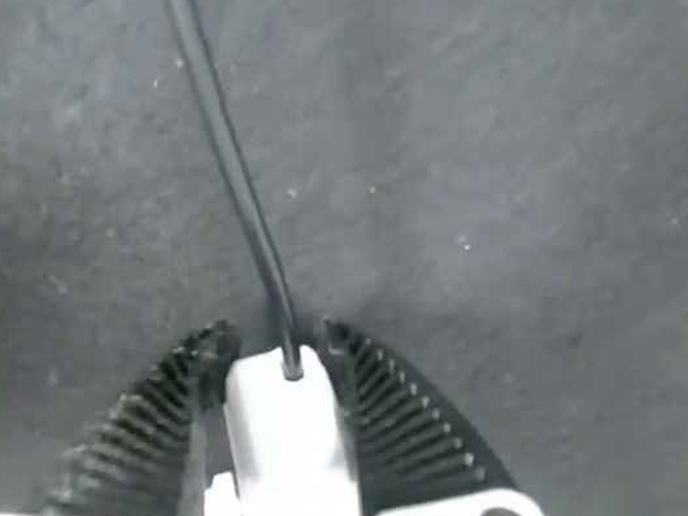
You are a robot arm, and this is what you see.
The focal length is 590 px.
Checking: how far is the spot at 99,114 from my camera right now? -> 4.7 inches
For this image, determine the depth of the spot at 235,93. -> 4.8 inches
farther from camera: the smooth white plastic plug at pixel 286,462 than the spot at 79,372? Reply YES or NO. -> NO
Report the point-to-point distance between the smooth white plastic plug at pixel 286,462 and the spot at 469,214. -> 2.6 inches
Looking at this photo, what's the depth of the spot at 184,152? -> 4.9 inches
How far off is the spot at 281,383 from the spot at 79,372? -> 2.2 inches
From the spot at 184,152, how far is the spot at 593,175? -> 3.6 inches
